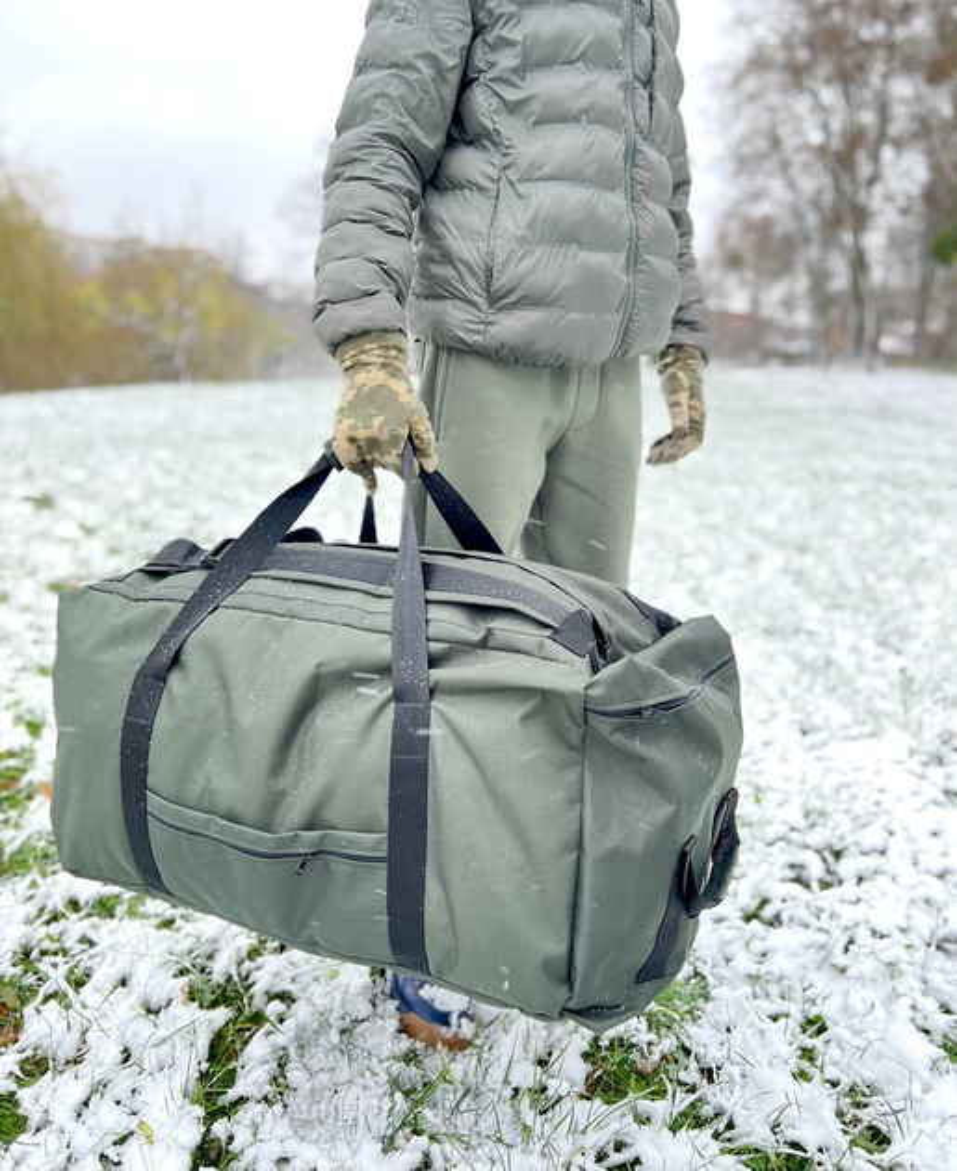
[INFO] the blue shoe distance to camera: 1.73 m
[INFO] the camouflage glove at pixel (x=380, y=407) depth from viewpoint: 1.56 m
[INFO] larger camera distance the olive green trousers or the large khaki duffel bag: the olive green trousers
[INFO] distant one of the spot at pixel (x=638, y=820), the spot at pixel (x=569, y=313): the spot at pixel (x=569, y=313)
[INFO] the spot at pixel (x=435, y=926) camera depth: 1.40 m
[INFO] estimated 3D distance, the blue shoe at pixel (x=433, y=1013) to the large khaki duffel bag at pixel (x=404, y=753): 0.53 m
